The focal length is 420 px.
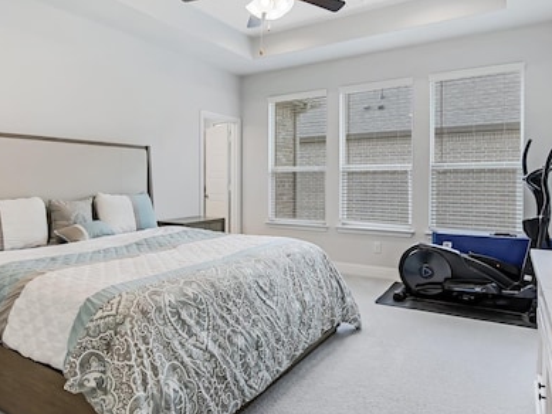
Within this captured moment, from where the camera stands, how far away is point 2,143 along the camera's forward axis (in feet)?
10.2

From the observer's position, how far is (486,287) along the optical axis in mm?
3880

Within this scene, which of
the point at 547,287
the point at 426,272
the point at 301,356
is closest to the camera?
the point at 547,287

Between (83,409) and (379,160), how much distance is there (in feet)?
14.1

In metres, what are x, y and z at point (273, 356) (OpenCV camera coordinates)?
(-0.02, 0.82, 2.35)

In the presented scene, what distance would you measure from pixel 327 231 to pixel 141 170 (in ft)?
8.22

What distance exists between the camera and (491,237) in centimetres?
407

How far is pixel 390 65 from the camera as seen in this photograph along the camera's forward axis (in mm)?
4978

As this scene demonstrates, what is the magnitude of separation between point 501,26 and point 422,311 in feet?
9.70

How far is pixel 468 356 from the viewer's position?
2.96 meters

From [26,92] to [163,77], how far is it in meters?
1.64

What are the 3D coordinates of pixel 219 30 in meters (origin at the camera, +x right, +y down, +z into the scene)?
(-0.67, -2.04, 4.67)

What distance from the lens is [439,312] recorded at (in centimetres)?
388

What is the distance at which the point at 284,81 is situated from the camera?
5700 mm

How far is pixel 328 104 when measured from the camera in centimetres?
539

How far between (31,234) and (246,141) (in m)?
3.54

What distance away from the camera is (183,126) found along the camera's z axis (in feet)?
16.5

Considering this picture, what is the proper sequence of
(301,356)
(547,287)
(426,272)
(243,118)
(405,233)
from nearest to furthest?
(547,287)
(301,356)
(426,272)
(405,233)
(243,118)

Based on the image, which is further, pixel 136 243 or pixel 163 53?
pixel 163 53

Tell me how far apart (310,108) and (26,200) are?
371 centimetres

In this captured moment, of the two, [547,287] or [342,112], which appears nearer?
[547,287]

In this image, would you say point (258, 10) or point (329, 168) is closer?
point (258, 10)

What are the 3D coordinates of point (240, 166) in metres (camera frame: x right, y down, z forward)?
(-0.54, -0.61, 6.09)
